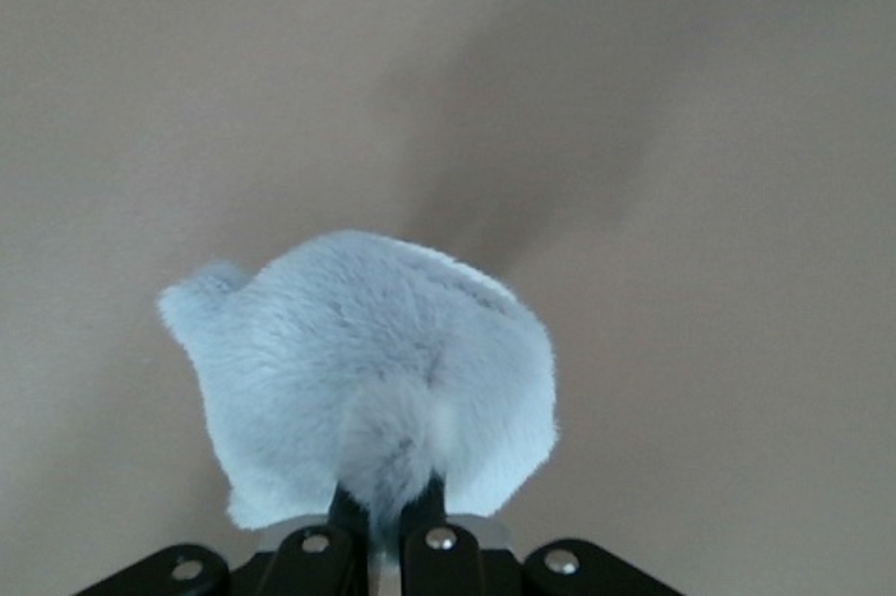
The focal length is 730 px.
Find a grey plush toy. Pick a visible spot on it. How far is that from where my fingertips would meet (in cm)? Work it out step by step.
Where the fingertips would meet: at (395, 482), depth ≈ 16.4 cm
Grey plush toy: at (373, 366), depth ≈ 16.8 cm
Forward = object depth − fingertip depth = 16.8 − 16.4 = 0.4 cm
Right of the fingertips ≈ -0.5 cm
Down from the fingertips ≈ -2.5 cm
Distance = √(forward² + right² + down²) = √(0.4² + (-0.5)² + (-2.5)²) = 2.6 cm
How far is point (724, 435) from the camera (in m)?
0.354
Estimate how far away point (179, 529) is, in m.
0.360
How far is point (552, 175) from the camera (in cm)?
31.5
